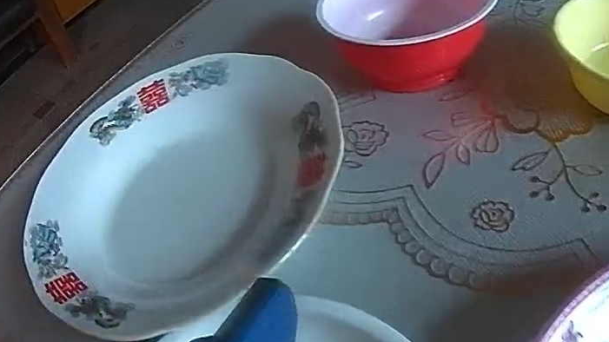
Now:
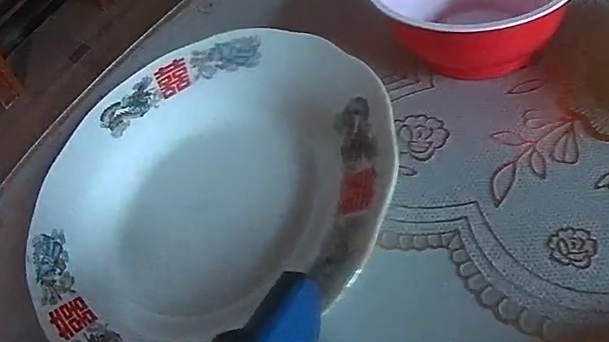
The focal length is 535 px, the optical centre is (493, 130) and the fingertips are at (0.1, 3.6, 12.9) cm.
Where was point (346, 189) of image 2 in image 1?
[301, 172]
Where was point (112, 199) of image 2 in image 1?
[100, 195]
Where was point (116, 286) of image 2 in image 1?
[104, 262]
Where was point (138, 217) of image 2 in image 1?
[123, 209]
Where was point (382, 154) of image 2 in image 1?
[331, 144]
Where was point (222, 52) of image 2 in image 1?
[196, 73]
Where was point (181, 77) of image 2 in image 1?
[160, 95]
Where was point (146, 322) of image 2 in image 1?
[130, 289]
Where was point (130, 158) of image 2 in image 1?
[117, 162]
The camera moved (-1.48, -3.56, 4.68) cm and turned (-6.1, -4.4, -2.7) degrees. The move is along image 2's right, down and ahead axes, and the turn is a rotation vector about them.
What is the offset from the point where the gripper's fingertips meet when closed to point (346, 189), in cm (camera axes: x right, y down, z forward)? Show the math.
In image 1: (301, 172)
Lens distortion: small
With the camera's turn undone = (301, 172) rotated by (6.1, 4.4, 2.7) degrees = (346, 107)
Shift in y = 107 − 189 = -82 px
Pixels from centre = 107 − 130 = -23 px
Depth = (focal length × move down − pixels from centre × move ahead) / shift = (535 × (-3.56) − (-23) × 4.68) / (-82) = (-1904.6 − (-107.64)) / (-82) = -1796.96 / (-82) = 21.9 cm
Right of the camera ≈ -6.2 cm
Down from the camera ≈ 2.5 cm
From the fingertips = (right, down, depth) − fingertips = (-6.2, 2.5, 21.9) − (0.1, 3.6, 12.9) = (-6.3, -1.1, 9.0) cm
Between the fingers? no
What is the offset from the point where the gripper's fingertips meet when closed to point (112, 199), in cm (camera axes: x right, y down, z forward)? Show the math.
In image 1: (100, 195)
Lens distortion: noticeable, but triangulation still works here
With the camera's turn undone = (100, 195) rotated by (6.1, 4.4, 2.7) degrees = (161, 119)
Shift in y = 119 − 199 = -80 px
Pixels from centre = 119 − 130 = -11 px
Depth = (focal length × move down − pixels from centre × move ahead) / shift = (535 × (-3.56) − (-11) × 4.68) / (-80) = (-1904.6 − (-51.48)) / (-80) = -1853.12 / (-80) = 23.2 cm
Right of the camera ≈ -20.5 cm
Down from the camera ≈ 3.7 cm
From the fingertips = (right, down, depth) − fingertips = (-20.5, 3.7, 23.2) − (0.1, 3.6, 12.9) = (-20.6, 0.1, 10.3) cm
Between the fingers? no
